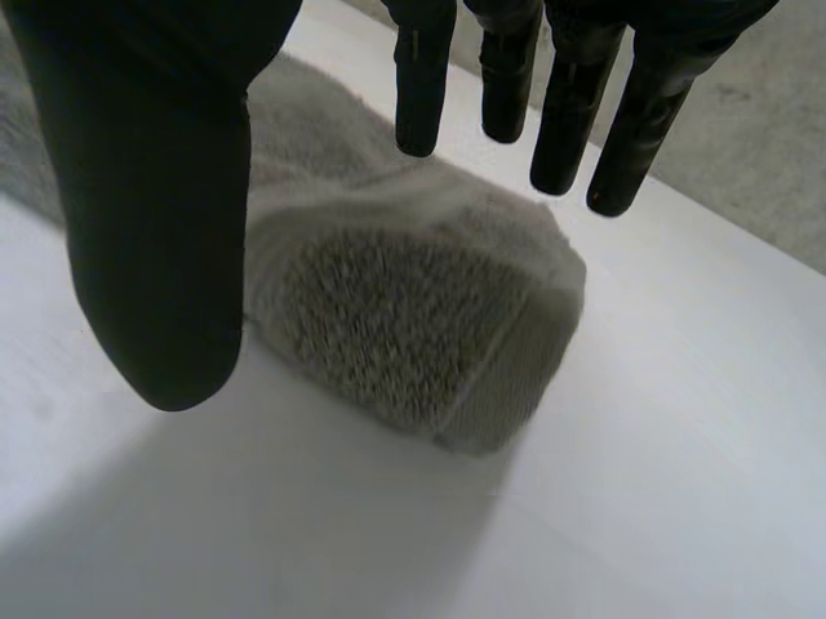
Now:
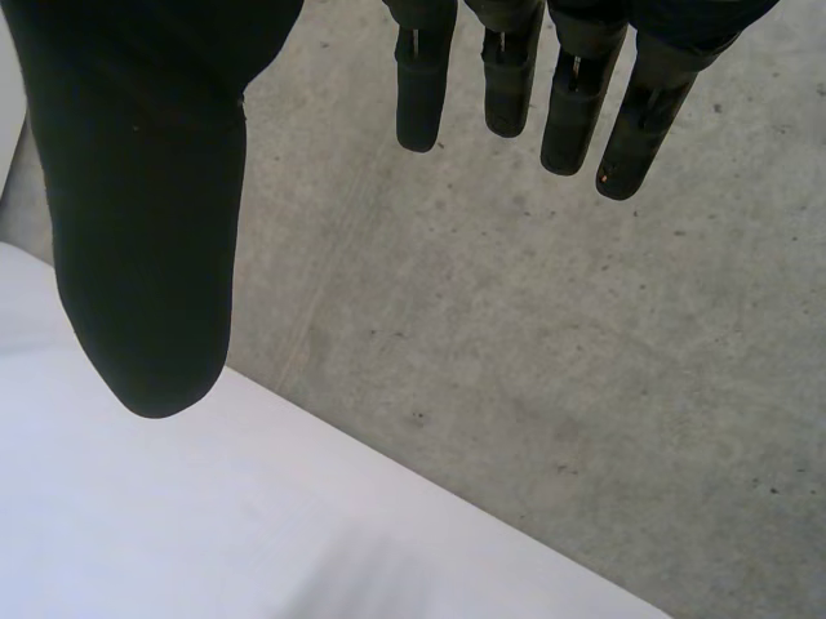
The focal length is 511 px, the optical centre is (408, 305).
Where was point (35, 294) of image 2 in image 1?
out of view
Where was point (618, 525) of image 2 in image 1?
[790, 168]
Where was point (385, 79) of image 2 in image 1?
out of view
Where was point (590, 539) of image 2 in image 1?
[745, 188]
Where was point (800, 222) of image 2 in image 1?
out of view
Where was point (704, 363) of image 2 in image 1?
out of view
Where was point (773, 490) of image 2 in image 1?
out of view
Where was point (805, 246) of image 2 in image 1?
out of view
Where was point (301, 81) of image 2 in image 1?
out of view
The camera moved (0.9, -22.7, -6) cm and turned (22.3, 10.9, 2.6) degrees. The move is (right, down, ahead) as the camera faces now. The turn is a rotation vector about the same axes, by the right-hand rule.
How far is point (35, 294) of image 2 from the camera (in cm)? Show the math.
In image 1: out of view, so can't triangulate
Depth by eye ≈ 74.4 cm
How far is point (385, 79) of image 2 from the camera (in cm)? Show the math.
In image 1: out of view, so can't triangulate
Depth by eye ≈ 69.2 cm
